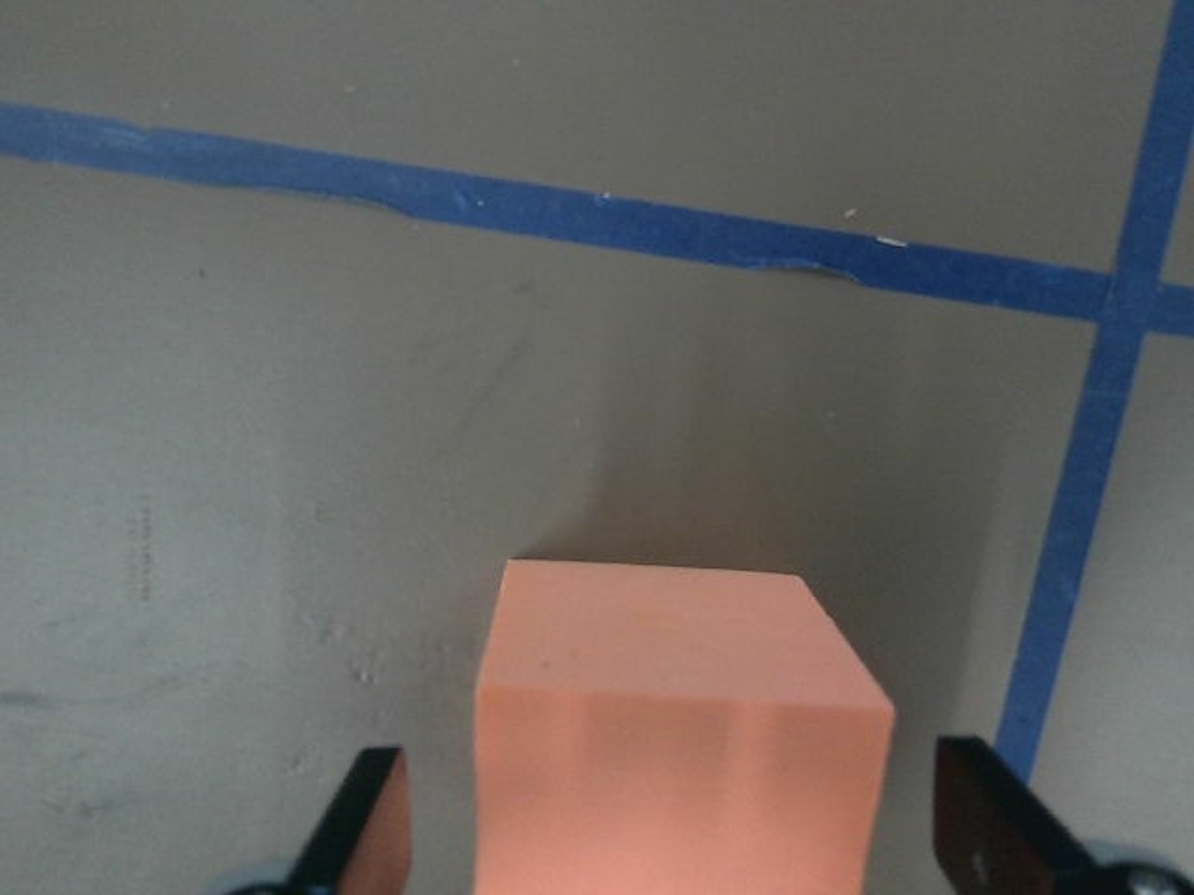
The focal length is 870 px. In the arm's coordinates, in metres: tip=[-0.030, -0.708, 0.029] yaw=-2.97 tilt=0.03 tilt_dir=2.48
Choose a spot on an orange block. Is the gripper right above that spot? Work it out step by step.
Orange block: at (685, 728)
Where the gripper would land: (665, 762)
Error right in the picture ≈ 0.001 m
Error up in the picture ≈ 0.021 m
Picture right, in the arm's axes = (cos(yaw), sin(yaw)) = (cos(-2.97), sin(-2.97)) = (-0.985, -0.171)
Picture up, in the arm's axes = (-sin(yaw), cos(yaw)) = (0.171, -0.985)
Move = error right × picture right + error up × picture up = 0.001 × (-0.985, -0.171) + 0.021 × (0.171, -0.985) = (0.003, -0.021) m
Goal = tip + move = (-0.030, -0.708) + (0.003, -0.021) = (-0.027, -0.729) m
Length of the move = √(0.003² + (-0.021)²) = 0.021 m
Lined up (within 0.02 m)? 0.021 ≥ 0.02, so no
